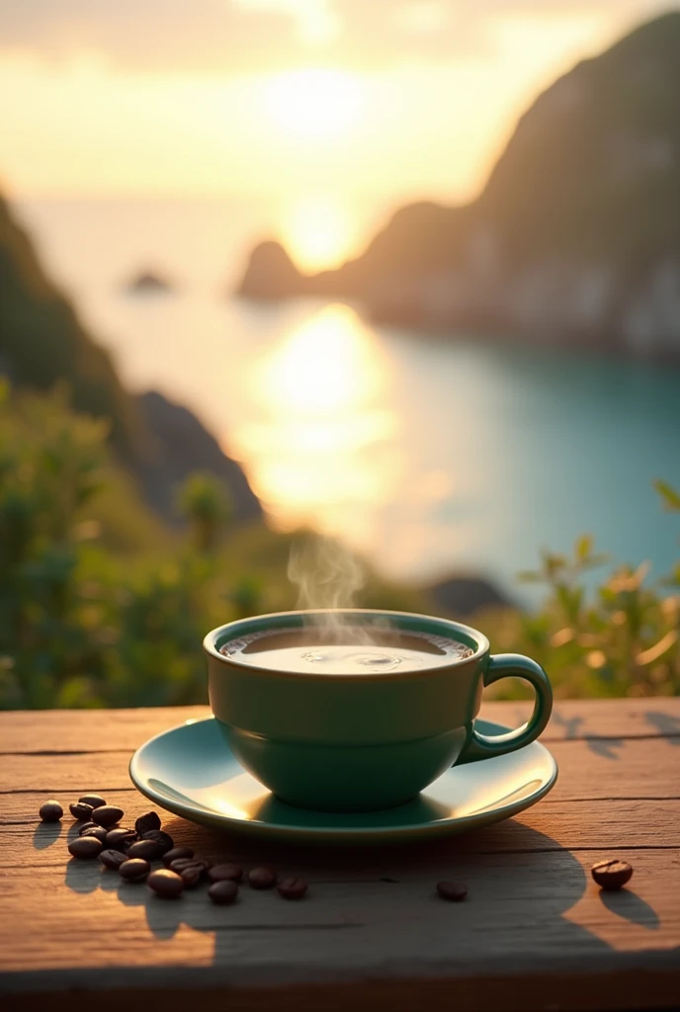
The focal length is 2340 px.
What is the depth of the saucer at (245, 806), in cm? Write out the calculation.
Endpoints: (128, 763), (548, 793)
Real size ≈ 14.5 cm
Size in the image = √((548 - 128)² + (793 - 763)²) = 421 px
Depth = focal length × real size / size in the image = 2340 × 14.5 / 421 = 80.6 cm
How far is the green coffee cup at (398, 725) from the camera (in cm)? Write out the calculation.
Endpoints: (211, 711), (552, 711)
Real size ≈ 11.2 cm
Size in the image = 552 - 211 = 341 px
Depth = focal length × real size / size in the image = 2340 × 11.2 / 341 = 76.9 cm
